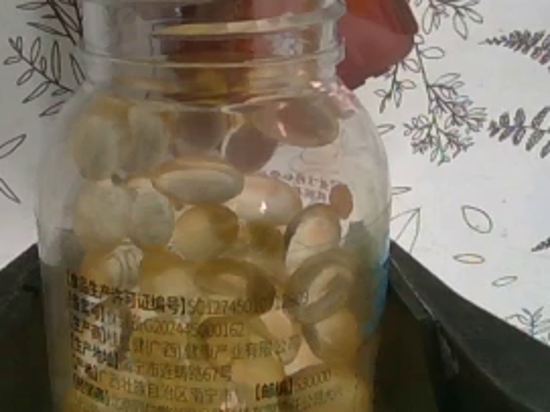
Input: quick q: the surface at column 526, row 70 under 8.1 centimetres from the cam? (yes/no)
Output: No
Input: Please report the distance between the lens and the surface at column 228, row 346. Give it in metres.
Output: Around 0.101 metres
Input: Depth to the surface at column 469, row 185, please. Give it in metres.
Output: Around 0.192 metres
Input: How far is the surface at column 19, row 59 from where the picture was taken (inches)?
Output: Around 5.8 inches
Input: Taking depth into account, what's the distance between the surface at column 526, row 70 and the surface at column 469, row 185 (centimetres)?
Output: Around 3.2 centimetres
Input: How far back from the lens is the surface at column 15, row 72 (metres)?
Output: Around 0.150 metres
